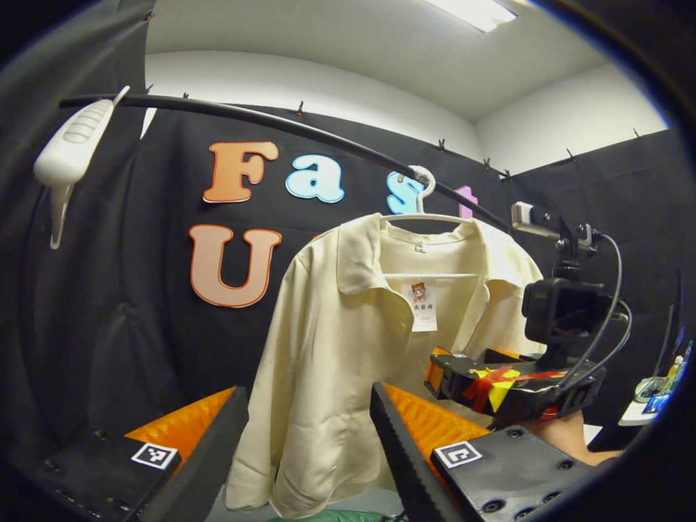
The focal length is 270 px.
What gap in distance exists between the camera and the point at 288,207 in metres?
0.940

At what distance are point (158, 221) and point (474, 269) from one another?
97.2 centimetres

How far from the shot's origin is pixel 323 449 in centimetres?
28.3

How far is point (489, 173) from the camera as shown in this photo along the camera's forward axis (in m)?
1.389

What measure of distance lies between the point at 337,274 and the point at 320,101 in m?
1.822

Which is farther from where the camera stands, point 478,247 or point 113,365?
point 113,365

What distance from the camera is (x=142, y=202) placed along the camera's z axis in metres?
0.731

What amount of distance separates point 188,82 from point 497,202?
7.241 ft

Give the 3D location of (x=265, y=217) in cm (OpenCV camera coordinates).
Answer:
(-29.4, -17.8, 90.4)

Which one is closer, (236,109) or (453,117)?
(236,109)

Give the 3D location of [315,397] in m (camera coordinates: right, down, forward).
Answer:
(-0.036, 0.197, 0.296)

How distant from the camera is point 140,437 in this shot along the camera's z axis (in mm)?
59

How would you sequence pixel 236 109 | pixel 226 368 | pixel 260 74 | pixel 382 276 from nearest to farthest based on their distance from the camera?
pixel 236 109, pixel 382 276, pixel 226 368, pixel 260 74

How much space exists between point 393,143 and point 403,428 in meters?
1.350

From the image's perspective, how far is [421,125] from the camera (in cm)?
195.0

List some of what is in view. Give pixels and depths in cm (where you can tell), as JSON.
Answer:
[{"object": "cream shirt", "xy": [352, 356], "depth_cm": 33.1}, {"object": "white hanger", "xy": [421, 214]}]

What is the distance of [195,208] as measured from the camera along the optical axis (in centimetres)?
81.9

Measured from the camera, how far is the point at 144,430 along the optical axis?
2.59 inches
